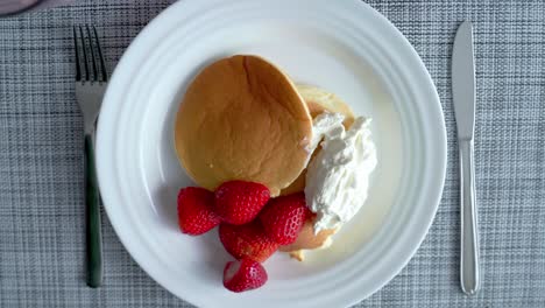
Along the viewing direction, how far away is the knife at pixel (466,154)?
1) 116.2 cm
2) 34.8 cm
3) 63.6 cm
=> 3
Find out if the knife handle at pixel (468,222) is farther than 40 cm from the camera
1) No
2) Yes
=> 2
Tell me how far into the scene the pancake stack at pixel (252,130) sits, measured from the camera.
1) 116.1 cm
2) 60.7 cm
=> 2
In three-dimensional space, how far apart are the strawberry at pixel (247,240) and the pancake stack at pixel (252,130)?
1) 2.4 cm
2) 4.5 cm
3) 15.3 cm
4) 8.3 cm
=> 4
